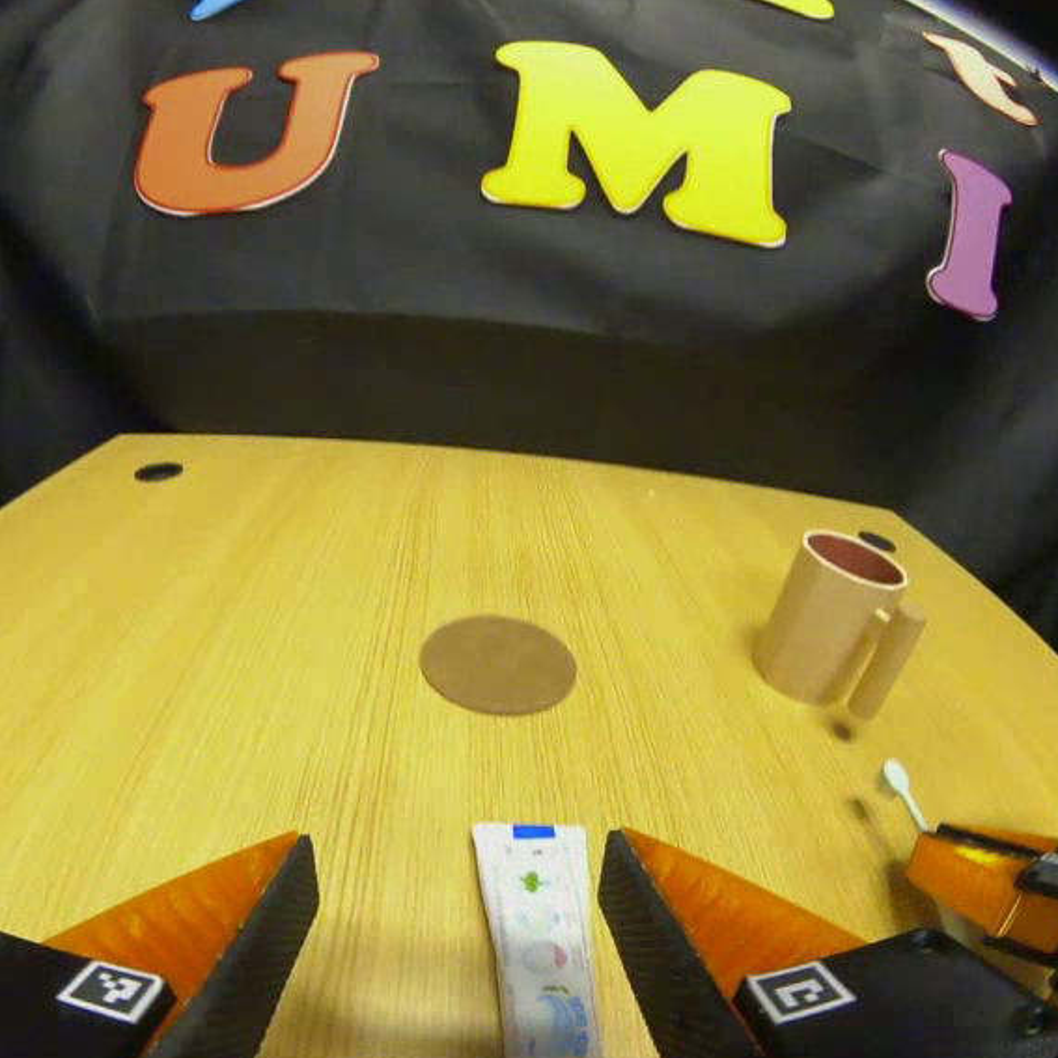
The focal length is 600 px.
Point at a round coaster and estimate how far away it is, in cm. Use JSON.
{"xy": [497, 661], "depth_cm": 35.7}
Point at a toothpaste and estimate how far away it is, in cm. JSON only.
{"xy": [529, 857], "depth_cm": 23.0}
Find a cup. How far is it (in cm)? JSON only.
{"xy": [844, 624], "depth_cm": 31.2}
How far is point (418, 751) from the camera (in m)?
0.289
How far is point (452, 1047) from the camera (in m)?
0.160
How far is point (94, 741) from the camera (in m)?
0.259
